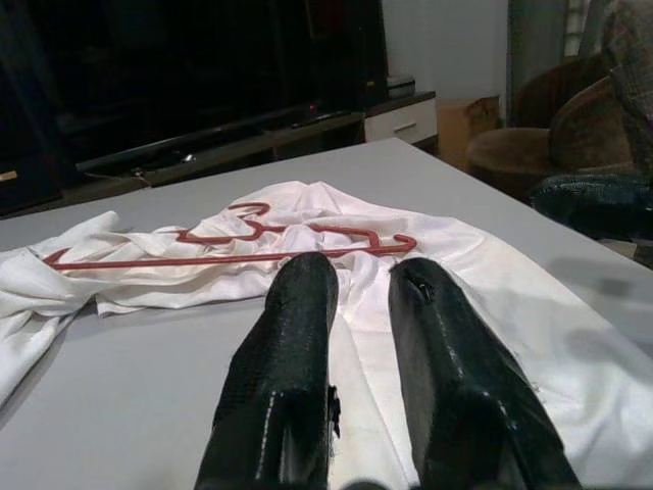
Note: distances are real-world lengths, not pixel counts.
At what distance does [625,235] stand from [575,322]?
2.52 inches

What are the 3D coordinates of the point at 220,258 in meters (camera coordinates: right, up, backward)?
(-0.094, -0.012, -0.355)

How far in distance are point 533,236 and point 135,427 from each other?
1.108 ft

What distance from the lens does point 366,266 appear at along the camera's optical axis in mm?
320

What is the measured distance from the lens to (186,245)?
40.7 cm

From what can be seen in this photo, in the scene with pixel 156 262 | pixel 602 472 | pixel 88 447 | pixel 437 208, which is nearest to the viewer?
pixel 602 472

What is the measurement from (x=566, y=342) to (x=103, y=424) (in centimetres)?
27.6

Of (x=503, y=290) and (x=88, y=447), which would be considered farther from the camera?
(x=503, y=290)

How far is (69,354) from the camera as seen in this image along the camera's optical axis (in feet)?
1.090

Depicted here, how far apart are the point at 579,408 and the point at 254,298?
24.3cm

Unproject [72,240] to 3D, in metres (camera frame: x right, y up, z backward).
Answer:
(-0.339, 0.006, -0.545)

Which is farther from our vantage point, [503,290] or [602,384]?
[503,290]

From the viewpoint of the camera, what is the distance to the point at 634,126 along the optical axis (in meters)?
0.729

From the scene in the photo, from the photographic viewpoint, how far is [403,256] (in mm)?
342

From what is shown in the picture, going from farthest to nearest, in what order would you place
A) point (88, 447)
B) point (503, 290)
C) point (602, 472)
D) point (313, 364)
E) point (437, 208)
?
point (437, 208)
point (503, 290)
point (88, 447)
point (602, 472)
point (313, 364)

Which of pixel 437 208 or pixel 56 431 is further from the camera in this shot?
pixel 437 208

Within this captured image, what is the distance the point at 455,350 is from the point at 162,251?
1.255 ft

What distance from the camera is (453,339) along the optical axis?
0.067 m

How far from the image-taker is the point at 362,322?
27.5 cm

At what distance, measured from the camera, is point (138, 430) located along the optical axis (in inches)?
9.48

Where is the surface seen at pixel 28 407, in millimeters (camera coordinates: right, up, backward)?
(-203, -109, -279)

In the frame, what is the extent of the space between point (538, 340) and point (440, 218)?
17.7cm

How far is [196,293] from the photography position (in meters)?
0.368
